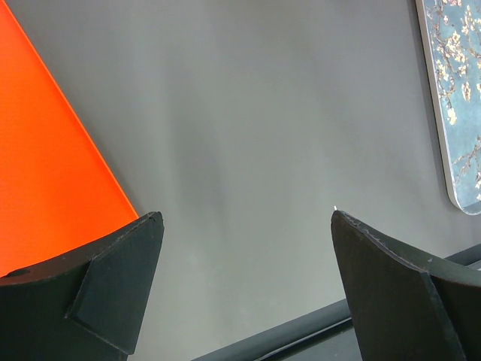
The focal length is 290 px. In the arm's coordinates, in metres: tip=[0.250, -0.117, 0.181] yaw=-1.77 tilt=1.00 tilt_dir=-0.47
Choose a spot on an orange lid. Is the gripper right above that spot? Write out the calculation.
Orange lid: pixel (62, 198)
Going straight down, the gripper lands at: (185, 210)
Gap right in the image: about -0.111 m
Gap up in the image: about 0.011 m
Image right, in the arm's axes = (cos(yaw), sin(yaw)) = (cos(-1.77), sin(-1.77)) = (-0.198, -0.980)
Image up, in the arm's axes = (-sin(yaw), cos(yaw)) = (0.980, -0.198)
Move = gap right * image right + gap up * image up = -0.111 * (-0.198, -0.980) + 0.011 * (0.980, -0.198) = (0.033, 0.107) m
New position = tip + move = (0.250, -0.117) + (0.033, 0.107) = (0.283, -0.010) m
Distance to move = sqrt(0.033^2 + 0.107^2) = 0.112 m
Lined up (within 0.02 m)? 0.112 >= 0.02, so no
